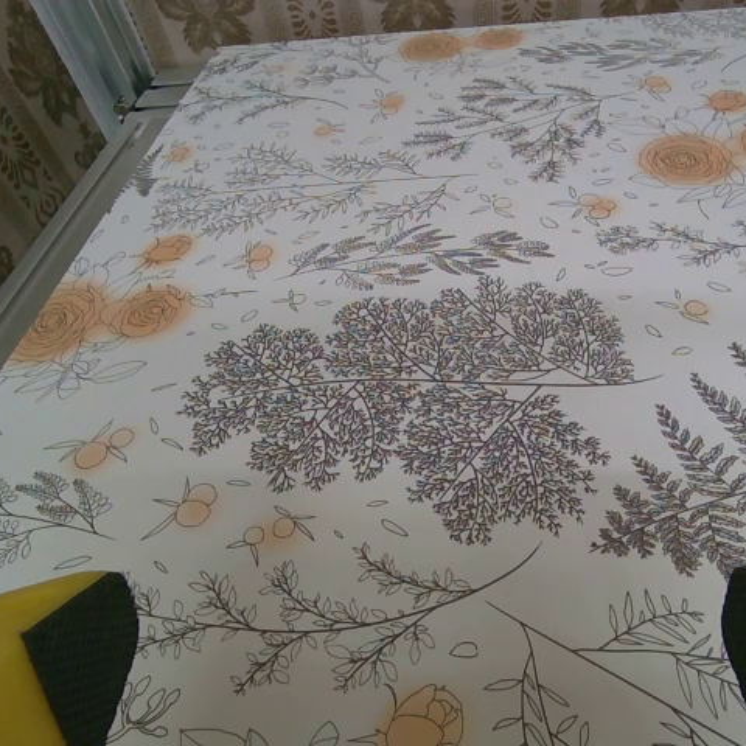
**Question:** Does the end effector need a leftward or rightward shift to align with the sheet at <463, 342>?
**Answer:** right

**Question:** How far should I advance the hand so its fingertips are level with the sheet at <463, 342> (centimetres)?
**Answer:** roughly 13.2 centimetres

